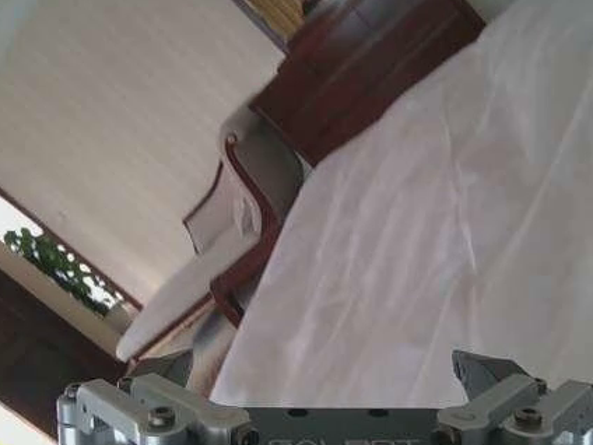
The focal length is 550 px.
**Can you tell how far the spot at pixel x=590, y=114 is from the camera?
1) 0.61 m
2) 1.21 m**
1)

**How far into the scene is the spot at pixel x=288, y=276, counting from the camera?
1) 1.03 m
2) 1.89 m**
1)

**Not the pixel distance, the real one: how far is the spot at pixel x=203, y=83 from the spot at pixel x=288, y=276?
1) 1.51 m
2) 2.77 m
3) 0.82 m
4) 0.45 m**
2)

